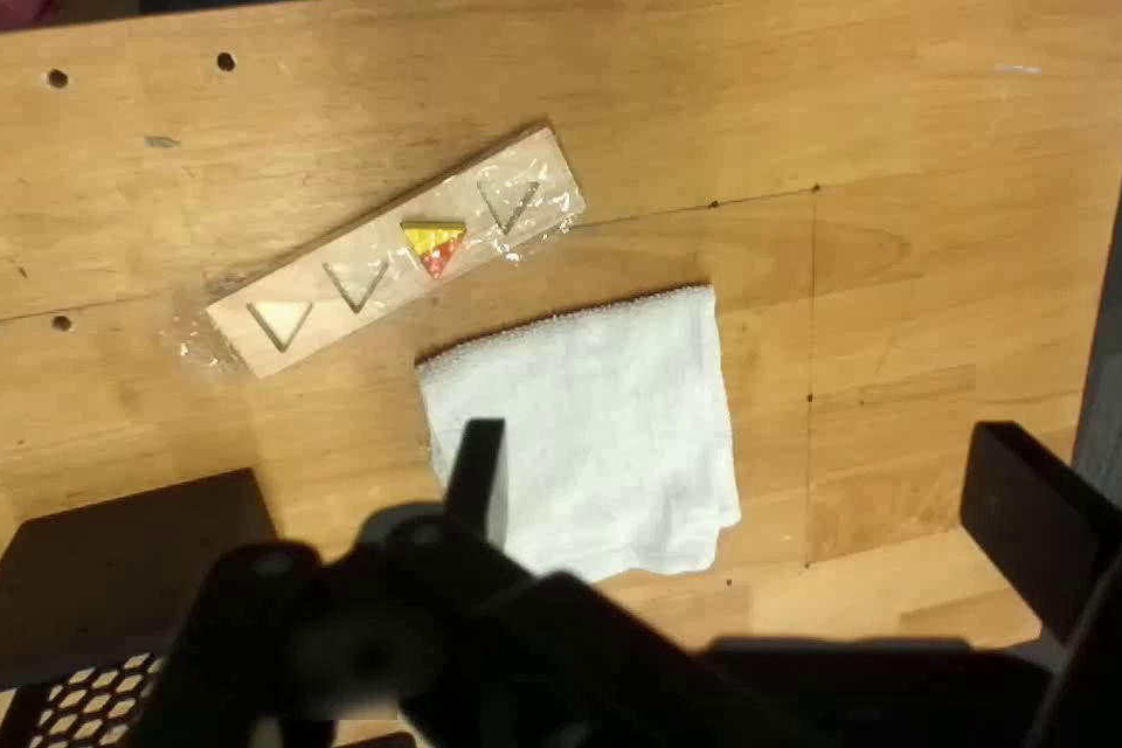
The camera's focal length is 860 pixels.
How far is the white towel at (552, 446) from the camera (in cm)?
58.9
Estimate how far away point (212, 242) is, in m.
0.472
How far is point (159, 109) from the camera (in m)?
0.439
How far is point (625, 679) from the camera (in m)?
0.082
